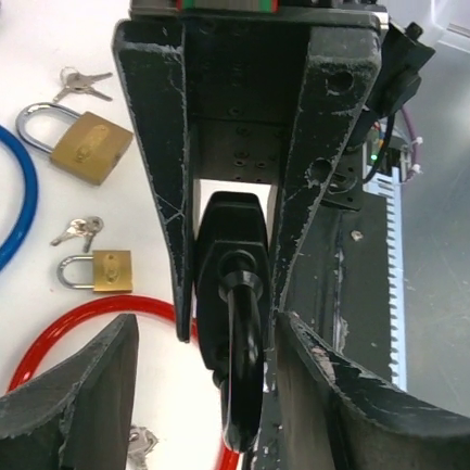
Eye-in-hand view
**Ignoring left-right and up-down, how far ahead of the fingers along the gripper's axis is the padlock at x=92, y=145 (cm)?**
27.1 centimetres

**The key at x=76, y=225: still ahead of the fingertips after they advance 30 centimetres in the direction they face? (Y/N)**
N

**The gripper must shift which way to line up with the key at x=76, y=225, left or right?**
left

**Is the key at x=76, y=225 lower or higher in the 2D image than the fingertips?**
higher

